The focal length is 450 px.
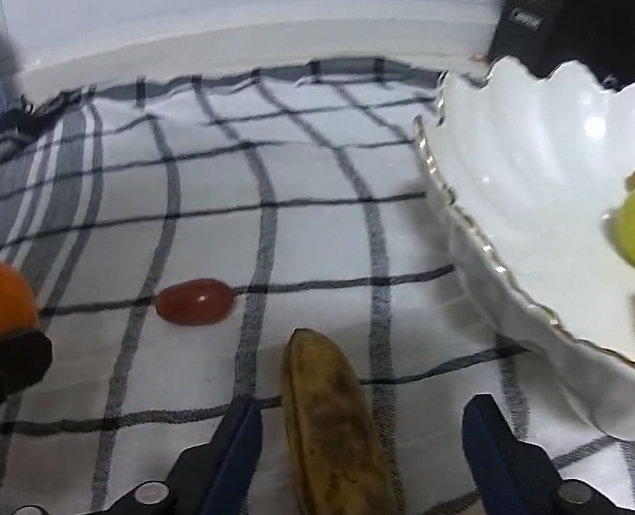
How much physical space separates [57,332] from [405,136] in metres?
0.25

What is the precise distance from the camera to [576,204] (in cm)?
23.9

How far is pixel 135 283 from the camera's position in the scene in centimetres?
20.7

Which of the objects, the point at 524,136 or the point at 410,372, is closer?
the point at 410,372

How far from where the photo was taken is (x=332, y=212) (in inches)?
9.50

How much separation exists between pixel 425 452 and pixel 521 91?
220 mm

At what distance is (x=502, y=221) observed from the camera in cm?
21.7

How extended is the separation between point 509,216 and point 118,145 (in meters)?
0.27

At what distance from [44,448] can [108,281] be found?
9.0 cm

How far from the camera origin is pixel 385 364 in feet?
0.56

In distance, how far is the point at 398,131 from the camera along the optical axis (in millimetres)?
309

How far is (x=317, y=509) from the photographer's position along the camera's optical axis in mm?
110

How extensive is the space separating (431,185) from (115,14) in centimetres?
38.0

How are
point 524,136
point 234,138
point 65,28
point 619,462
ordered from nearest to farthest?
point 619,462 → point 524,136 → point 234,138 → point 65,28

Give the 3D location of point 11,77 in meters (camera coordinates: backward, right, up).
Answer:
(-0.356, -0.315, 0.186)

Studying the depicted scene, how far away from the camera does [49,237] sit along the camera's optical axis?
0.24 meters

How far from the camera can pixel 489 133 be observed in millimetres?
234

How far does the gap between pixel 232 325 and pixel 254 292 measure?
2.0 cm

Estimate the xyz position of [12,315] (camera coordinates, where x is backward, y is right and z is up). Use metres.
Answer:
(-0.116, -0.095, -0.016)

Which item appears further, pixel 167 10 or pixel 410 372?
pixel 167 10

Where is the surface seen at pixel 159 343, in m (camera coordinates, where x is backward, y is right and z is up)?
(-0.181, -0.067, -0.035)

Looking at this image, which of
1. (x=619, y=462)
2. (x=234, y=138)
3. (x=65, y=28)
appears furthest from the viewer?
(x=65, y=28)
